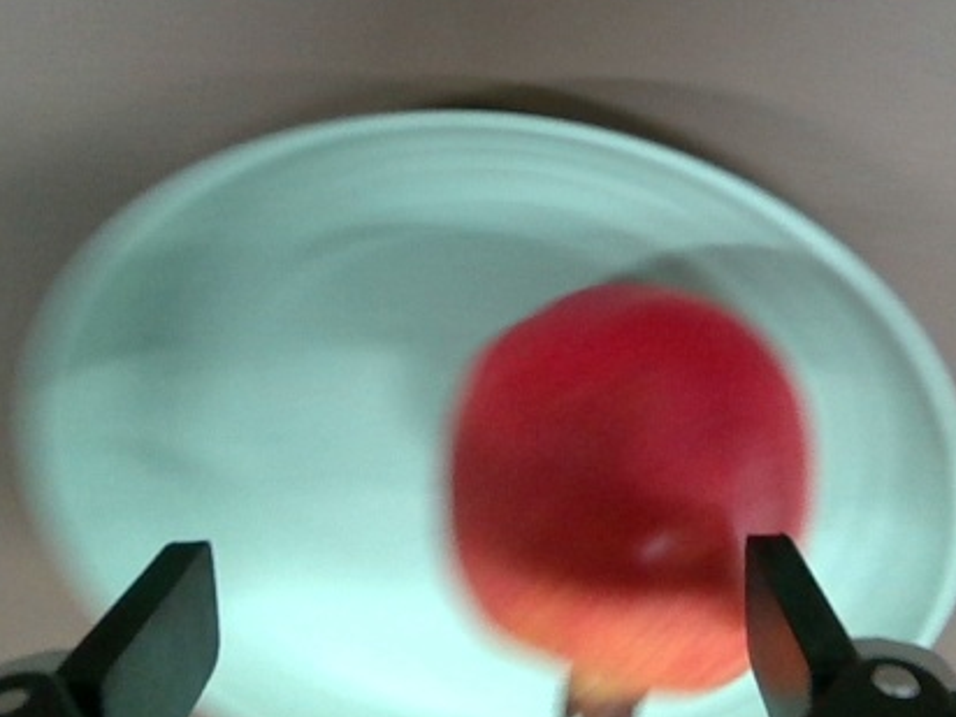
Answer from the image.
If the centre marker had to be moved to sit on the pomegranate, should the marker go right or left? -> right
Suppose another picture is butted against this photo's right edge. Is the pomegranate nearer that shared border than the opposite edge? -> yes
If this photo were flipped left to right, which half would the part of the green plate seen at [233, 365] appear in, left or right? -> right
